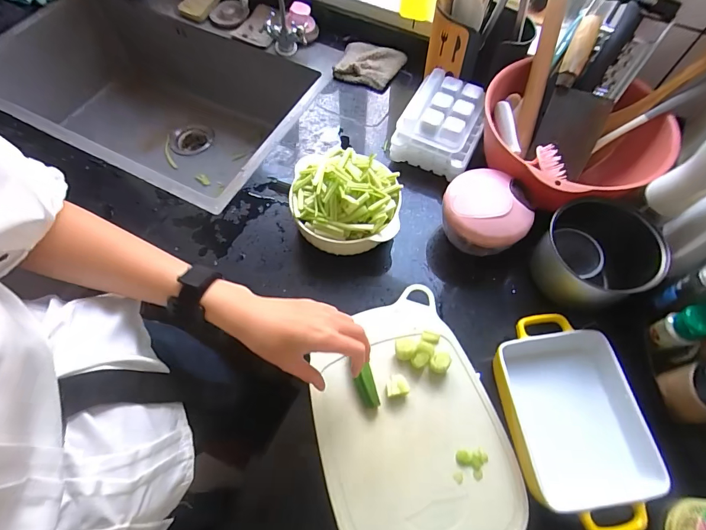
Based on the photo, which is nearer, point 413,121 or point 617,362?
point 617,362

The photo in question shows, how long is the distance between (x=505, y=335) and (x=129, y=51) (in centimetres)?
114.4

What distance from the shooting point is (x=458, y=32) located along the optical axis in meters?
0.609

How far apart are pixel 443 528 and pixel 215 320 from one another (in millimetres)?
334

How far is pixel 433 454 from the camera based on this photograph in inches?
17.86

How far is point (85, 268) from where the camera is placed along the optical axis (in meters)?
0.338

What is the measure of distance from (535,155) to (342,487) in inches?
20.44

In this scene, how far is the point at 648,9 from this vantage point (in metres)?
0.546

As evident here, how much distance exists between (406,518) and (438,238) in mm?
373

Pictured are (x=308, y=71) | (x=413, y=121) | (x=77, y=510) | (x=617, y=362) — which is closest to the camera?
(x=77, y=510)

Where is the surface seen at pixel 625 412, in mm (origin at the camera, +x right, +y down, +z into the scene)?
(321, 174, 451)

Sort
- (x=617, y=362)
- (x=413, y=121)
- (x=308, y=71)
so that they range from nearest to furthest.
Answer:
1. (x=617, y=362)
2. (x=413, y=121)
3. (x=308, y=71)

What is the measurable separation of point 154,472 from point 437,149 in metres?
0.549

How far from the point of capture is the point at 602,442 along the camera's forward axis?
43.4cm

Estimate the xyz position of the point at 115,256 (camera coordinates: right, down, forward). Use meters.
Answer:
(-0.215, -0.008, 0.348)

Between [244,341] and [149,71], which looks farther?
[149,71]

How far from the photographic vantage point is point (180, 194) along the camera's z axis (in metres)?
0.639

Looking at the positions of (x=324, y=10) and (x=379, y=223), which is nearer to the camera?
(x=379, y=223)

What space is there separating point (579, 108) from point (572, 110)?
1.0 centimetres

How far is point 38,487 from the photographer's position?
218mm

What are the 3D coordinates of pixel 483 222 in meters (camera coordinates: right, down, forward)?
(0.171, -0.056, 0.502)

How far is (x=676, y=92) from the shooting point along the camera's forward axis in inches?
21.88

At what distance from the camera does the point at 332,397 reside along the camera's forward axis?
18.40 inches
